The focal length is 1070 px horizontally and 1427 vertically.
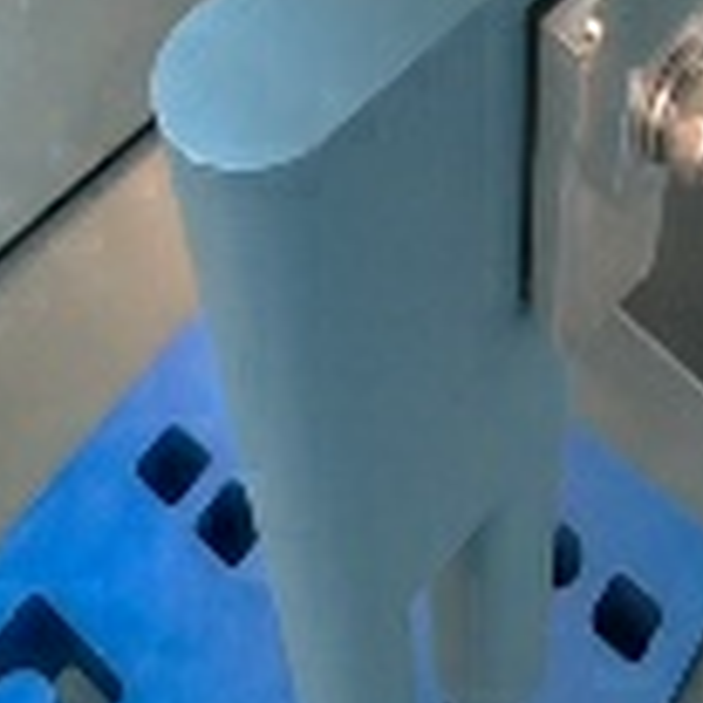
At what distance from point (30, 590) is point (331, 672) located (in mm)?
265

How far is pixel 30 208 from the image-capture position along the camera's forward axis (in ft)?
1.804

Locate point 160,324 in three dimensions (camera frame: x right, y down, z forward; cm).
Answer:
(-9.0, -0.9, 52.4)

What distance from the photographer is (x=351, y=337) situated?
127mm

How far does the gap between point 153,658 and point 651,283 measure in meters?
0.259

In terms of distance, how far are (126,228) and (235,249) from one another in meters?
0.452

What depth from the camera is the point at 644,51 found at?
4.44 inches

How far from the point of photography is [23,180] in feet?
1.800

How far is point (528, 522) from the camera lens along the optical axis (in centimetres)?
19.0

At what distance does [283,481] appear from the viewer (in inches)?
5.51

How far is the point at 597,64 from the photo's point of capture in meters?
0.112

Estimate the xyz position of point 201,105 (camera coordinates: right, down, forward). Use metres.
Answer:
(-0.015, -0.019, 0.111)

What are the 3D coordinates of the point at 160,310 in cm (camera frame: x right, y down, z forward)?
(-9.1, -1.4, 52.8)

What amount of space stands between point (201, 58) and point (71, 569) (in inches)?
12.65

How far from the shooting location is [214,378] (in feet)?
1.467

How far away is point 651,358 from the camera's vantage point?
19.61 inches

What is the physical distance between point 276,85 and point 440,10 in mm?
18
